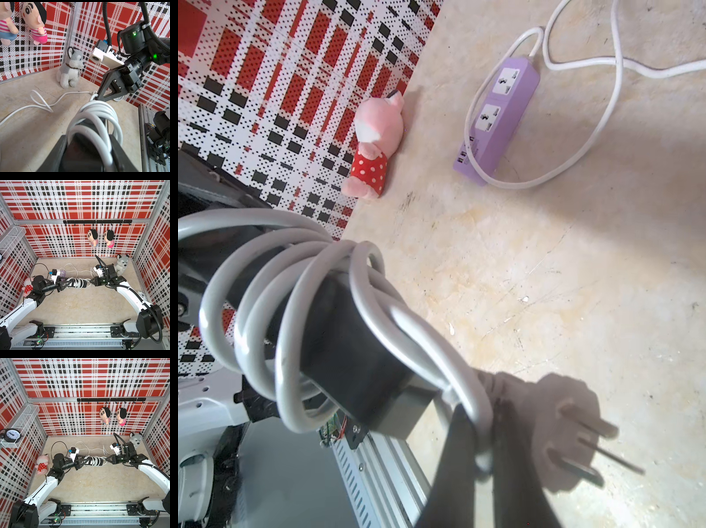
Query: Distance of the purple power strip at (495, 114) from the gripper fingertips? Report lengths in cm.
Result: About 38.0 cm straight-line.
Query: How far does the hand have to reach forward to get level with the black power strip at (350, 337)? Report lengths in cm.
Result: Looks like 1.8 cm.
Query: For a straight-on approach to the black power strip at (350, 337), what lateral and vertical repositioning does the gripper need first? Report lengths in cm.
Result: Roughly 4.7 cm left and 1.9 cm up.
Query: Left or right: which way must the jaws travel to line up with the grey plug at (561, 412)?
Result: Going by the photo, right.
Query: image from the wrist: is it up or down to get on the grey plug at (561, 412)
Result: Up, toward the grey plug at (561, 412).
